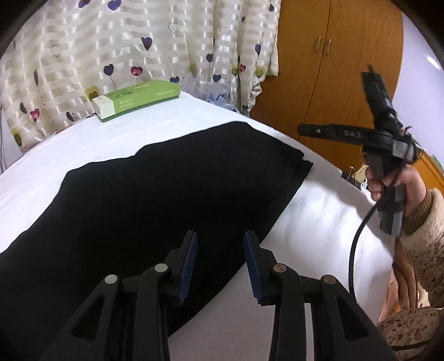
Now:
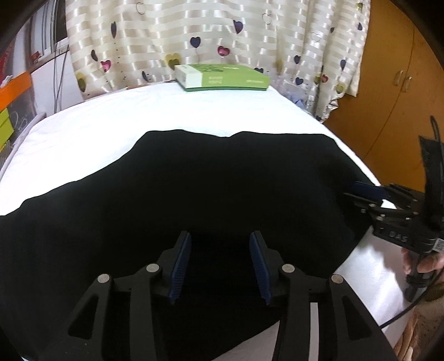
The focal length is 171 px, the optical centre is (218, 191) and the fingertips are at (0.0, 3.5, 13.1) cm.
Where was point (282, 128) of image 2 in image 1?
[188, 129]
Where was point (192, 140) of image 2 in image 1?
[101, 168]
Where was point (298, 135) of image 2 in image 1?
[205, 130]
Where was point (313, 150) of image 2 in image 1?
[226, 140]
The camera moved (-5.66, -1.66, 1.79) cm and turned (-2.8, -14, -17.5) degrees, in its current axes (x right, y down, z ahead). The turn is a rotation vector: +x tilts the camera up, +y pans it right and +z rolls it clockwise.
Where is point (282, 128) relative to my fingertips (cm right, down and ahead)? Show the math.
In image 1: (188, 129)
Lens distortion: too large to triangulate
Depth by eye ~ 27.4 cm
Right of the camera ~ 11.3 cm
Down from the camera ~ -11.1 cm
From the fingertips = (right, down, depth) - fingertips = (11.3, -11.1, 27.4) - (0.0, 3.5, 13.1) = (11.3, -14.6, 14.3) cm
Between the fingers? no
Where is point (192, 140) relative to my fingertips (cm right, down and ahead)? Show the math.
In image 1: (101, 168)
Lens distortion: too large to triangulate
Depth by eye ~ 19.3 cm
Right of the camera ~ -3.1 cm
Down from the camera ~ -6.0 cm
From the fingertips = (right, down, depth) - fingertips = (-3.1, -6.0, 19.3) - (0.0, 3.5, 13.1) = (-3.1, -9.5, 6.2) cm
Between the fingers? no
